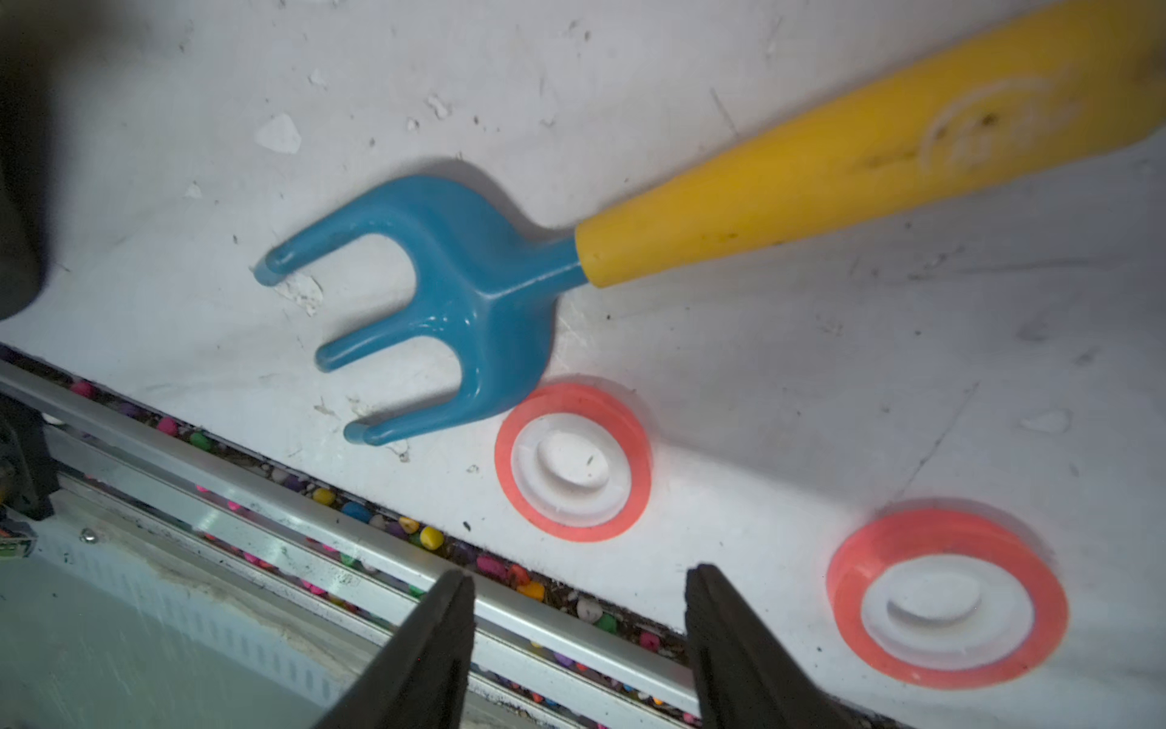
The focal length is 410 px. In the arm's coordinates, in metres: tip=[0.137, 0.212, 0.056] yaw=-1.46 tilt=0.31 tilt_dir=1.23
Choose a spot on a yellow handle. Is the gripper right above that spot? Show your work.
Yellow handle: pixel (1050, 92)
Going straight down, the gripper lands at: (613, 481)
Error right in the picture ≈ 0.070 m
Error up in the picture ≈ 0.095 m
Picture right, in the arm's axes = (cos(yaw), sin(yaw)) = (cos(-1.46), sin(-1.46)) = (0.111, -0.994)
Picture up, in the arm's axes = (-sin(yaw), cos(yaw)) = (0.994, 0.111)
Move = error right · picture right + error up · picture up = 0.070 · (0.111, -0.994) + 0.095 · (0.994, 0.111) = (0.102, -0.059) m
Target = tip + move = (0.137, 0.212) + (0.102, -0.059) = (0.239, 0.153) m
Distance to move = √(0.102² + (-0.059)²) = 0.118 m
Lined up (within 0.02 m)? 0.118 ≥ 0.02, so no
